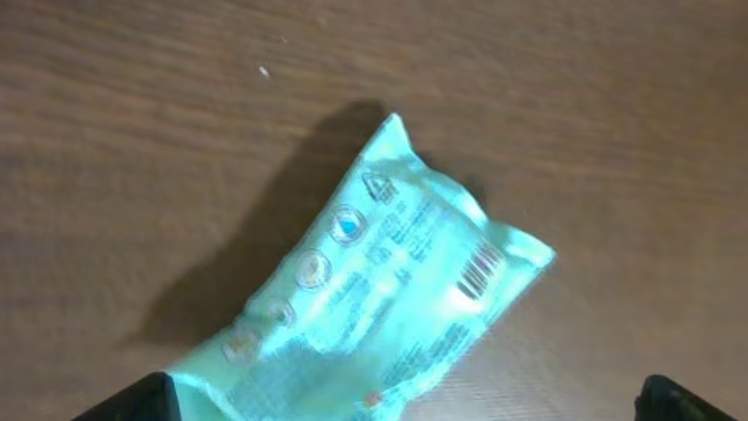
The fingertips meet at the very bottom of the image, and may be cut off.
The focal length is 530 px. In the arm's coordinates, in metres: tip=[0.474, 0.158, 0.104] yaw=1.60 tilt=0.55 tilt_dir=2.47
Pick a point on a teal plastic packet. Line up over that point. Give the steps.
Teal plastic packet: at (403, 274)
Spot straight below the gripper: (308, 314)
Error right in the picture ≈ 0.031 m
Error up in the picture ≈ 0.012 m
Picture right, in the arm's axes = (cos(yaw), sin(yaw)) = (cos(1.60), sin(1.60)) = (-0.029, 1.000)
Picture up, in the arm's axes = (-sin(yaw), cos(yaw)) = (-1.000, -0.029)
Move = error right × picture right + error up × picture up = 0.031 × (-0.029, 1.000) + 0.012 × (-1.000, -0.029) = (-0.013, 0.031) m
New position = tip + move = (0.474, 0.158) + (-0.013, 0.031) = (0.461, 0.189) m
Distance to move = √((-0.013)² + 0.031²) = 0.034 m
Already lined up (within 0.02 m)? 0.034 ≥ 0.02, so no
